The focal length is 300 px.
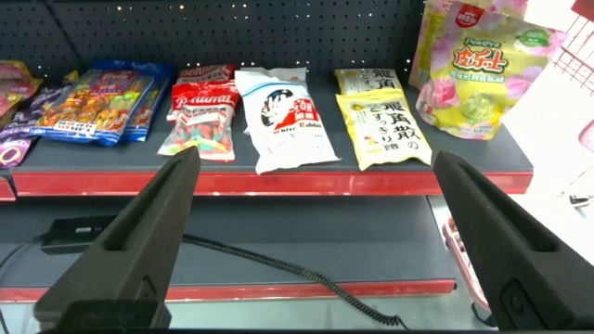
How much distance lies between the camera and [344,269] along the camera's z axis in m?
0.754

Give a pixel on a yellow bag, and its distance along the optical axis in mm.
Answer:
[385, 125], 512 mm

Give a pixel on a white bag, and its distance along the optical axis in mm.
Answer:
[283,116], 493 mm

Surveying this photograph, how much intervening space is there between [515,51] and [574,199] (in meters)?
0.758

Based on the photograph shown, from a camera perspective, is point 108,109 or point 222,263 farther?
point 222,263

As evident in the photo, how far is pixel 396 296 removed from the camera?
0.761 metres

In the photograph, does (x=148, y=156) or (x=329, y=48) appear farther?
(x=329, y=48)

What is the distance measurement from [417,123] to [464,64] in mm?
122

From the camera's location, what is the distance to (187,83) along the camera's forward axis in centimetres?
59.7

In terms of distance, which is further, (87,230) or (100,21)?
(87,230)

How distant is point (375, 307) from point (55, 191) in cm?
70.2

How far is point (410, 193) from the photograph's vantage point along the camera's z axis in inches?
19.48

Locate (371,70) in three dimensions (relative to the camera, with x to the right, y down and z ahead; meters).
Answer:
(0.151, -0.214, 0.623)

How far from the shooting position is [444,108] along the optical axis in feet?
1.699

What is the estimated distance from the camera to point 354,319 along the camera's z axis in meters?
0.731

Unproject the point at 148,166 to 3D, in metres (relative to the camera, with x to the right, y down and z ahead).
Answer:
(-0.233, -0.013, 0.473)

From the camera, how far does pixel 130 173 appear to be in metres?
0.472

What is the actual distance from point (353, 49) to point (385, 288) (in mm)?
549

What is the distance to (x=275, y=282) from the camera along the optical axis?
726mm

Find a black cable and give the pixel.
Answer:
(279, 266)
